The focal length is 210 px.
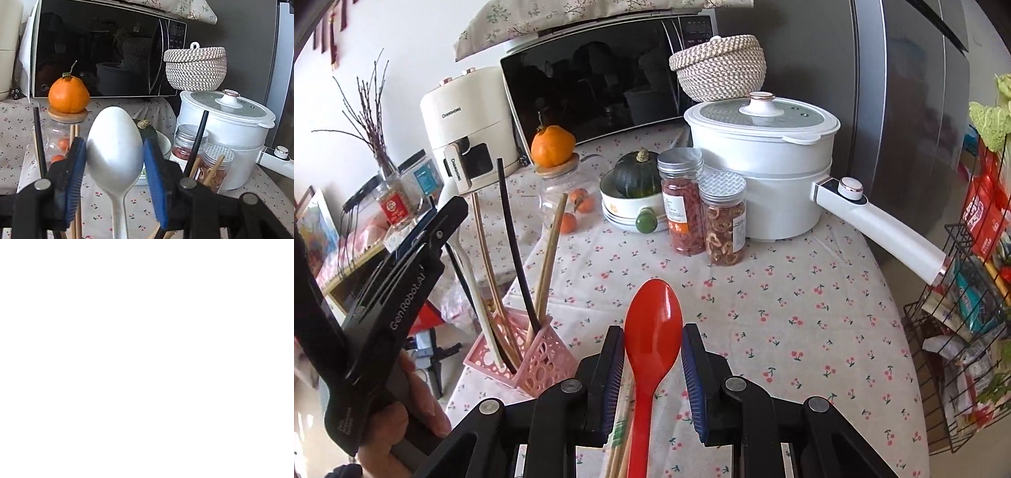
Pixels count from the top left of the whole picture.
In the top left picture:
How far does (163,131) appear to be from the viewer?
73.6 centimetres

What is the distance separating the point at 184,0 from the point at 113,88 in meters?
0.337

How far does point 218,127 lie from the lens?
38.3cm

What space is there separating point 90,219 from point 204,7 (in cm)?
62.9

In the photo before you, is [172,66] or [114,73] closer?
[172,66]

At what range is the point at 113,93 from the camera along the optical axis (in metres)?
0.572

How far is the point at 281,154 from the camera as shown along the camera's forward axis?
38.4cm

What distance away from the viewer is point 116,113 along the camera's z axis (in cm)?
13.2

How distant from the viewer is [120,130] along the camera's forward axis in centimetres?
11.9

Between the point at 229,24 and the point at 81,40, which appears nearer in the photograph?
the point at 81,40

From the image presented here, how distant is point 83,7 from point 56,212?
47.3 cm

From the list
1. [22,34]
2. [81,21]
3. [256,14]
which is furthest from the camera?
[256,14]

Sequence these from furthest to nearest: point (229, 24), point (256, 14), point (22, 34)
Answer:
1. point (229, 24)
2. point (256, 14)
3. point (22, 34)

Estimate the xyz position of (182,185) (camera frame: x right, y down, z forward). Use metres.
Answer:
(0.015, 0.027, 0.082)

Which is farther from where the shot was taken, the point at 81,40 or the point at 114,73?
the point at 114,73

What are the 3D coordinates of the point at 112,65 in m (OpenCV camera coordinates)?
(-0.090, -0.140, 0.538)

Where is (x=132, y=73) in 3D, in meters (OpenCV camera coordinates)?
(-0.039, -0.129, 0.587)

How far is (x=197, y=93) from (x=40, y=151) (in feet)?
1.427

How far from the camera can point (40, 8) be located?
37.1 centimetres

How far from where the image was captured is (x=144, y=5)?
505 mm

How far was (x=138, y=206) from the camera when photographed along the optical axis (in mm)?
367

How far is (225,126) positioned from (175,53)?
0.211m

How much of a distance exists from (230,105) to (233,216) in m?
0.406
